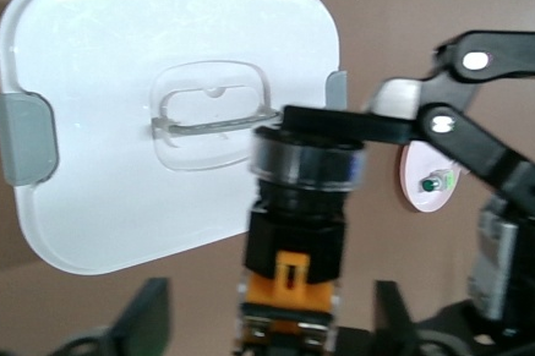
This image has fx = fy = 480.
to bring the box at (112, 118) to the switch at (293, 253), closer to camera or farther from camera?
closer
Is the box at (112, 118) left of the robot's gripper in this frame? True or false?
true
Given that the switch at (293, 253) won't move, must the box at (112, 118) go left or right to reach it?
right
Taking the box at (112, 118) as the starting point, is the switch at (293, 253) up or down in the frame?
down
